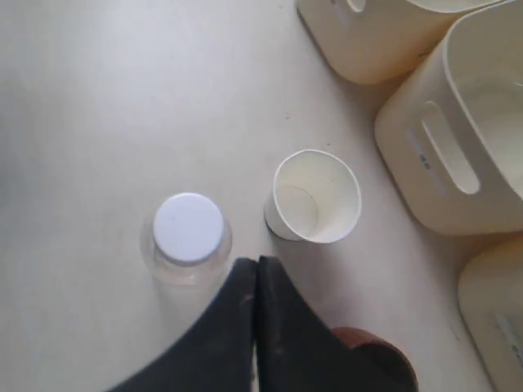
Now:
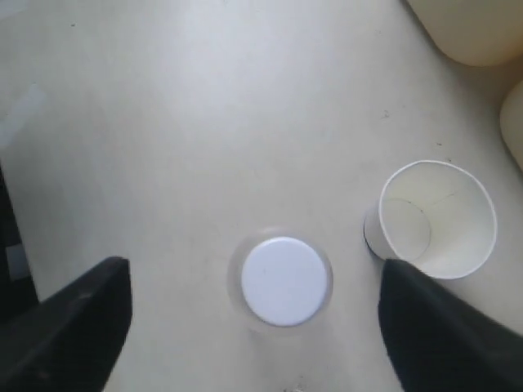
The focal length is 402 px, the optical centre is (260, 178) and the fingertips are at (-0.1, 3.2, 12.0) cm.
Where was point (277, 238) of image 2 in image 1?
[184, 194]
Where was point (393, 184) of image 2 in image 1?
[285, 168]
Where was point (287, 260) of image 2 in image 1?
[192, 210]
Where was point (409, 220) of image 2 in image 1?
[301, 204]
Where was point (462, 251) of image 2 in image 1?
[337, 224]
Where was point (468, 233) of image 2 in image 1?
[343, 210]
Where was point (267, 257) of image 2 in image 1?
[176, 208]
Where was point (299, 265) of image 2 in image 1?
[202, 214]
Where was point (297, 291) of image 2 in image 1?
[200, 234]
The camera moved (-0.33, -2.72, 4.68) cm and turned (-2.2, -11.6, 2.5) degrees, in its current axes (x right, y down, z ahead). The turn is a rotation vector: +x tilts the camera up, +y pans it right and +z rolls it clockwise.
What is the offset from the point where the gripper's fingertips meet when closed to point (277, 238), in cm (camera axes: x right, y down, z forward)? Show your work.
Same point in image 1: (184, 194)
Lens distortion: small
Without the rotation = (184, 194) rotated by (2.2, 11.6, -2.5) degrees = (267, 180)
Shift in y = 180 - 238 = -58 px
Pixels from centre = 180 - 178 = 2 px
Depth = (focal length * move down - pixels from centre * move ahead) / shift = (402 * (-2.72) - 2 * 4.68) / (-58) = (-1093.44 - 9.36) / (-58) = -1102.8 / (-58) = 19.0 cm
Right of the camera = (x - centre x) * depth / focal length = (277 - 260) * 19.0 / 402 = 0.8 cm
Down from the camera = (y - centre y) * depth / focal length = (238 - 178) * 19.0 / 402 = 2.8 cm
From the fingertips = (right, down, depth) - fingertips = (0.8, 2.8, 19.0) - (-0.1, 3.2, 12.0) = (0.9, -0.4, 7.0) cm
Between the fingers? no
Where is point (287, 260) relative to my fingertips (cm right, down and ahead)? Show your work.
Same point in image 1: (192, 210)
Lens distortion: small
Without the rotation = (192, 210) rotated by (2.2, 11.6, -2.5) degrees = (275, 195)
Shift in y = 195 - 260 = -65 px
Pixels from centre = 195 - 178 = 17 px
Depth = (focal length * move down - pixels from centre * move ahead) / shift = (402 * (-2.72) - 17 * 4.68) / (-65) = (-1093.44 - 79.56) / (-65) = -1173 / (-65) = 18.0 cm
Right of the camera = (x - centre x) * depth / focal length = (287 - 260) * 18.0 / 402 = 1.2 cm
Down from the camera = (y - centre y) * depth / focal length = (260 - 178) * 18.0 / 402 = 3.7 cm
From the fingertips = (right, down, depth) - fingertips = (1.2, 3.7, 18.0) - (-0.1, 3.2, 12.0) = (1.3, 0.5, 6.0) cm
Between the fingers? no
